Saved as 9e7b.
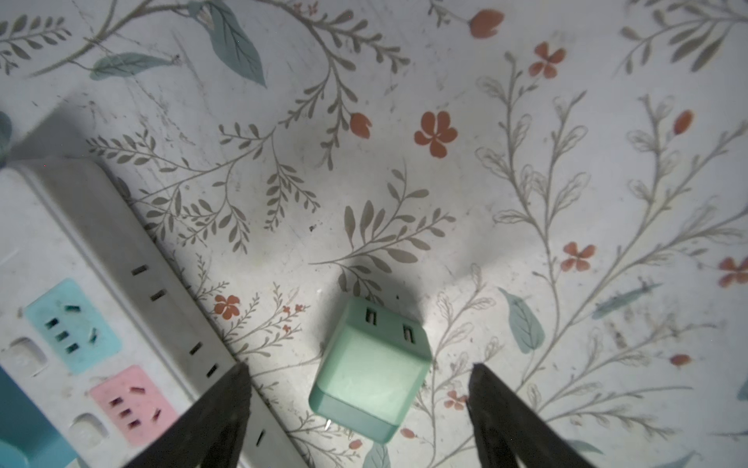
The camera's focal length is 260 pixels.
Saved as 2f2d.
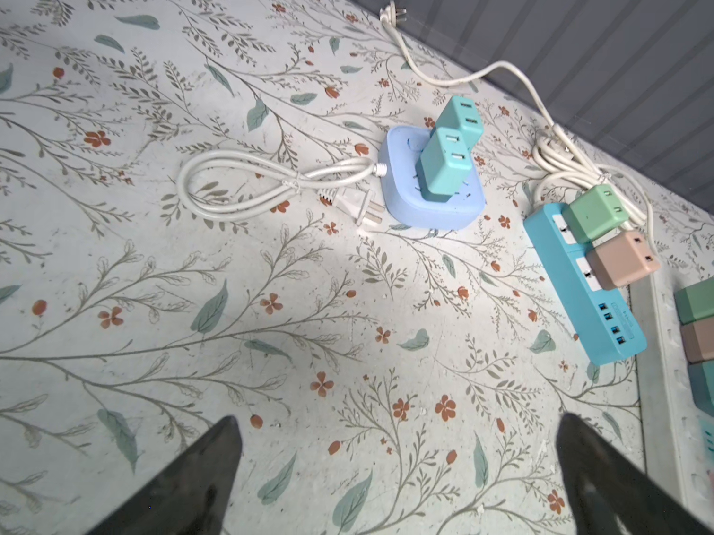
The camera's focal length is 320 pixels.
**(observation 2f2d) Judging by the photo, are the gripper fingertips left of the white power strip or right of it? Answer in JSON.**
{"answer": "left"}

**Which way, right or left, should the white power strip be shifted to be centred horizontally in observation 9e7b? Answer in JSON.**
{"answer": "right"}

